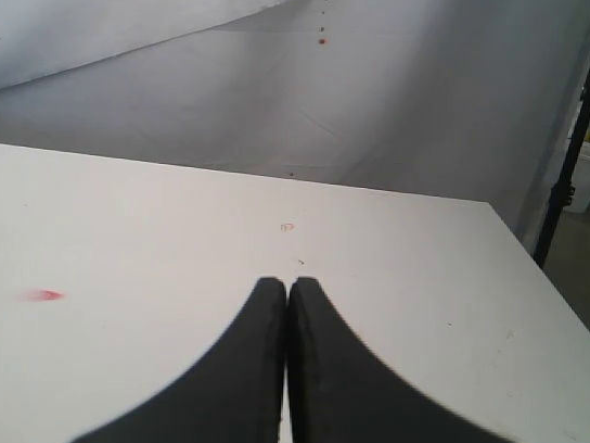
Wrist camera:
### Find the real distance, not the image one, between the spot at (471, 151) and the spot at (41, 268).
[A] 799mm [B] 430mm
A

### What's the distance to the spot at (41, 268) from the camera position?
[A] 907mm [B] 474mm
B

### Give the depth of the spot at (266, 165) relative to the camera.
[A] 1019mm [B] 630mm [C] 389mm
A

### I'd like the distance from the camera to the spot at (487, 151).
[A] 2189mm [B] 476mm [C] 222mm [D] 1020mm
D

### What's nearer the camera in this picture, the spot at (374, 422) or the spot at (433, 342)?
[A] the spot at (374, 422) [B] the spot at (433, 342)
A

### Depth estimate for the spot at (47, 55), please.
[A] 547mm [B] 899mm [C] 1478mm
B

